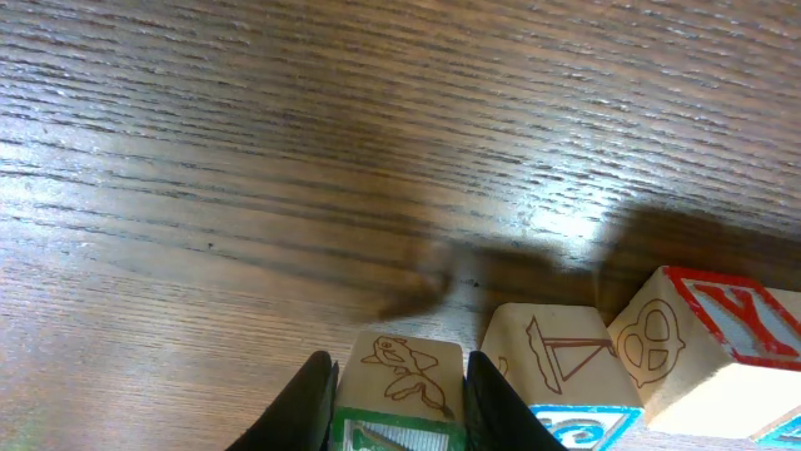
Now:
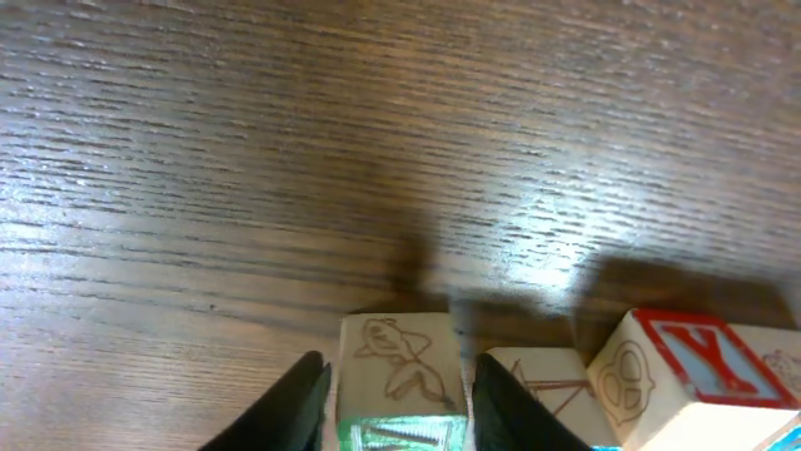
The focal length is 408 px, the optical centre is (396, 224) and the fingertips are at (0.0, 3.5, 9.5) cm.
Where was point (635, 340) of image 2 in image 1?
[664, 298]
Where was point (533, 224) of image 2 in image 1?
[566, 164]
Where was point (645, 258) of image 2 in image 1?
[683, 209]
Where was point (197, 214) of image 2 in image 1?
[193, 137]
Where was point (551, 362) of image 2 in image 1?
[569, 320]
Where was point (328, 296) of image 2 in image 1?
[335, 238]
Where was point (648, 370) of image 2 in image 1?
[678, 330]
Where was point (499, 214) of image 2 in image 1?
[530, 150]
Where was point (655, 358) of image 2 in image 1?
[686, 318]
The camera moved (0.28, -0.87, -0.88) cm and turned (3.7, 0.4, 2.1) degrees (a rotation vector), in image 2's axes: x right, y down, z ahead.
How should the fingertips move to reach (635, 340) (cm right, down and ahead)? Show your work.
In image 1: (664, 298)
Lens distortion: small
Without the rotation = (664, 298) rotated by (-3.7, -0.4, -2.1) degrees = (666, 315)
Parallax in x = 666 - 635 = 31 px
Pixels from centre = 666 - 396 = 270 px
Depth = (focal length × move right - pixels from centre × move ahead) / parallax = (408 × 0.28 - 270 × (-0.88)) / 31 = (114.24 - (-237.6)) / 31 = 351.84 / 31 = 11.3 cm
Right of the camera = (x - centre x) × depth / focal length = (635 - 396) × 11.3 / 408 = 6.6 cm
Down from the camera = (y - centre y) × depth / focal length = (340 - 224) × 11.3 / 408 = 3.2 cm
From the fingertips = (right, down, depth) - fingertips = (6.6, 3.2, 11.3) - (0.0, 3.5, 9.5) = (6.6, -0.3, 1.8) cm
If I closed now, would that point be between the fingertips? no
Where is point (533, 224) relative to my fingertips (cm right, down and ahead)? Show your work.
In image 1: (566, 164)
Lens distortion: small
Without the rotation = (566, 164) rotated by (-3.7, -0.4, -2.1) degrees = (560, 185)
Parallax in y = 185 - 224 = -39 px
Pixels from centre = 185 - 224 = -39 px
Depth = (focal length × move down - pixels from centre × move ahead) / parallax = (408 × (-0.87) - (-39) × (-0.88)) / (-39) = (-354.96 - 34.32) / (-39) = -389.28 / (-39) = 10.0 cm
Right of the camera = (x - centre x) × depth / focal length = (533 - 396) × 10.0 / 408 = 3.4 cm
Down from the camera = (y - centre y) × depth / focal length = (224 - 224) × 10.0 / 408 = 0.0 cm
From the fingertips = (right, down, depth) - fingertips = (3.4, 0.0, 10.0) - (0.0, 3.5, 9.5) = (3.4, -3.5, 0.5) cm
If I closed now, would that point be between the fingertips? no
